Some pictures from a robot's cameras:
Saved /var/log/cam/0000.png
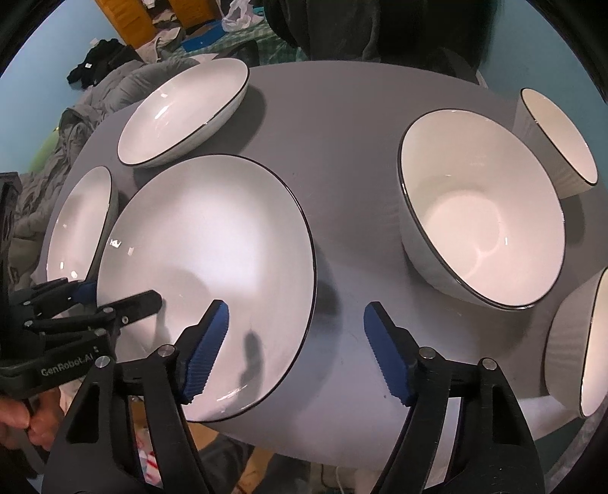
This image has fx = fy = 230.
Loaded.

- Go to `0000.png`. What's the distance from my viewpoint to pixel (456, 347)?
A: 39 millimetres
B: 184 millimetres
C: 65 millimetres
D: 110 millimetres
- D
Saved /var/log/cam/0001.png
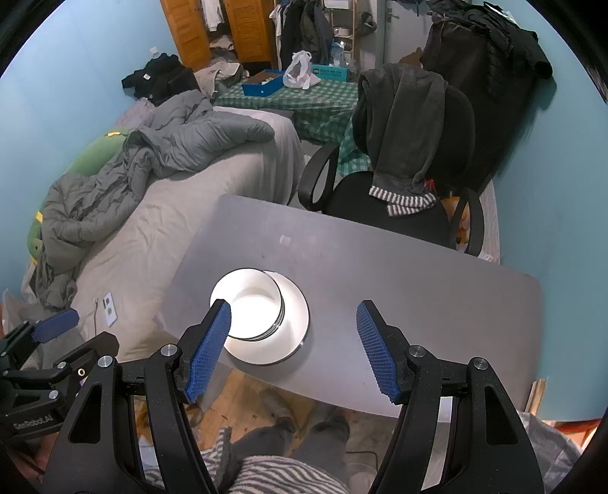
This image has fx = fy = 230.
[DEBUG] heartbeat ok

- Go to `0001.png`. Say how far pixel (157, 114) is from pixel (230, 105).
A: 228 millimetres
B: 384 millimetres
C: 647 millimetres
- C
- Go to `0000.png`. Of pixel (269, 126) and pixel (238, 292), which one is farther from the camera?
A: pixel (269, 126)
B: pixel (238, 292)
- A
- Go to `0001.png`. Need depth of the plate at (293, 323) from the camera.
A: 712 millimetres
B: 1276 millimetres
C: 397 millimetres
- C
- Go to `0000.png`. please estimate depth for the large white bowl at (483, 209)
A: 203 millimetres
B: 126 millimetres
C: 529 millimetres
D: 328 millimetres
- B
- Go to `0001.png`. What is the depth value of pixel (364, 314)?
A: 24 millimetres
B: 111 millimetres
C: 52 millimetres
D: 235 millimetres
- B
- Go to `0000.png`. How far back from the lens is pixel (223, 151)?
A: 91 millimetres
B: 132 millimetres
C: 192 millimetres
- C
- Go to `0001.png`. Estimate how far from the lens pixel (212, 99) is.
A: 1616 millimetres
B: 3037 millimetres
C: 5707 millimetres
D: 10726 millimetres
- A
